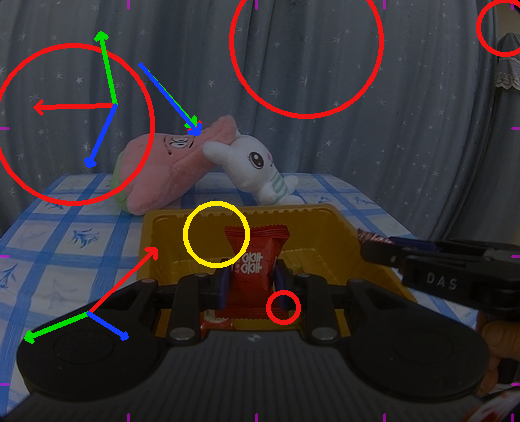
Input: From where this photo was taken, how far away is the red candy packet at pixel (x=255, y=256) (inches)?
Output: 5.6
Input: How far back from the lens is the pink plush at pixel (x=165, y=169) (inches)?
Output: 13.8
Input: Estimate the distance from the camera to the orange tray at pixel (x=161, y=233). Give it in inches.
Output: 10.9
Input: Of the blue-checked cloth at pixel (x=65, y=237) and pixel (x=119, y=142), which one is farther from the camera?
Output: pixel (x=119, y=142)
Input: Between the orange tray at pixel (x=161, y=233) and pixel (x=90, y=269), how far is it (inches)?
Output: 4.6
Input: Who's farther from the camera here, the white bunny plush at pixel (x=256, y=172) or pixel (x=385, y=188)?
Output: pixel (x=385, y=188)
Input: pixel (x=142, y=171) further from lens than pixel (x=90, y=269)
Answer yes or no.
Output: yes
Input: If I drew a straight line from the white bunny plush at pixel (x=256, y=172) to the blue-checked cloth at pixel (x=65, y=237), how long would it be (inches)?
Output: 12.9
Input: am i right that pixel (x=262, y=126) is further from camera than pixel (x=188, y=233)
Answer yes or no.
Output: yes
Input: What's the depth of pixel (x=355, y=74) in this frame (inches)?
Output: 24.0
